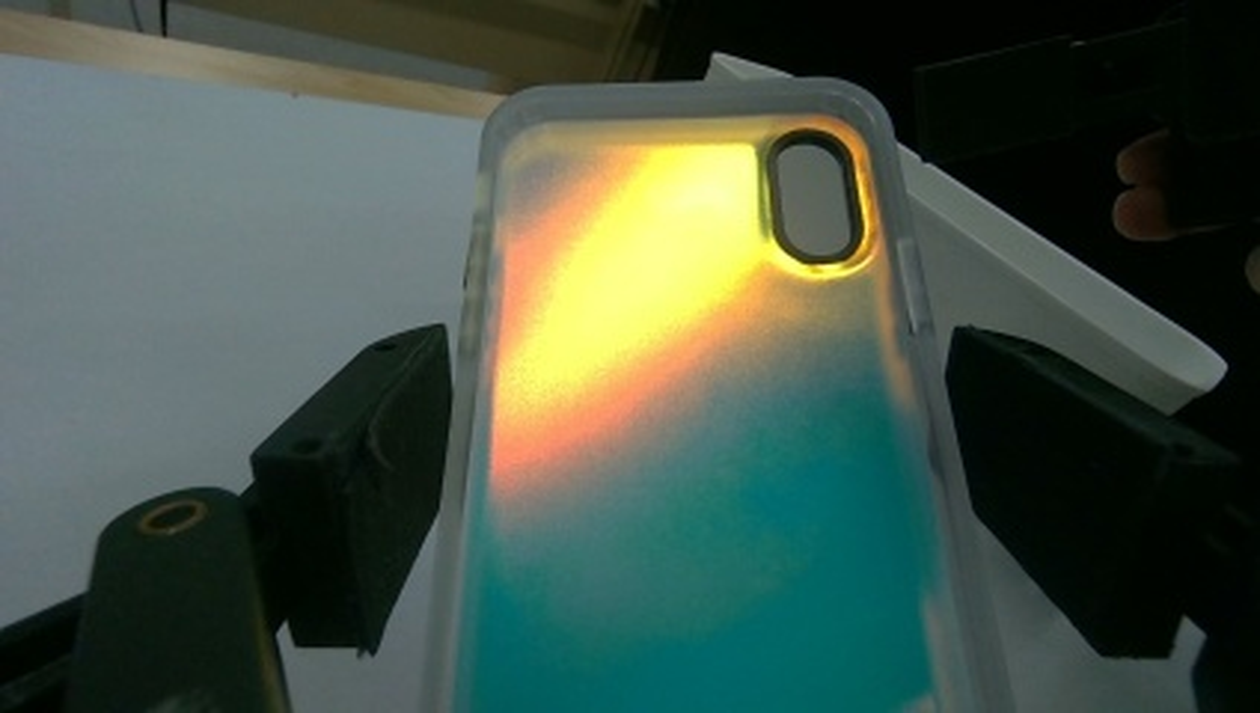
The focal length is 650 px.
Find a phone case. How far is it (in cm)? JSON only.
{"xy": [702, 562], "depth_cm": 7.5}
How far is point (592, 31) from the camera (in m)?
1.607
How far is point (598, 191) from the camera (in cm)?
9.8
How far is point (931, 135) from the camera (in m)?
0.163
